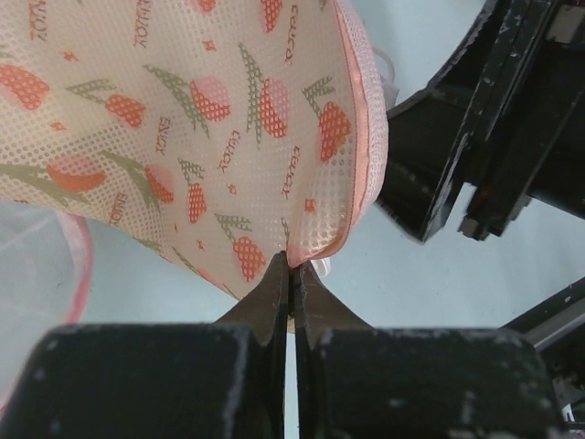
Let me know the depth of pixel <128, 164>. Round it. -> About 22 centimetres
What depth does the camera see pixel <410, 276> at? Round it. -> About 33 centimetres
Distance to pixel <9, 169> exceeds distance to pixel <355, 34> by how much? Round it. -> About 8 centimetres
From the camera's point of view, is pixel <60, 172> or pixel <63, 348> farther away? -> Pixel <60, 172>
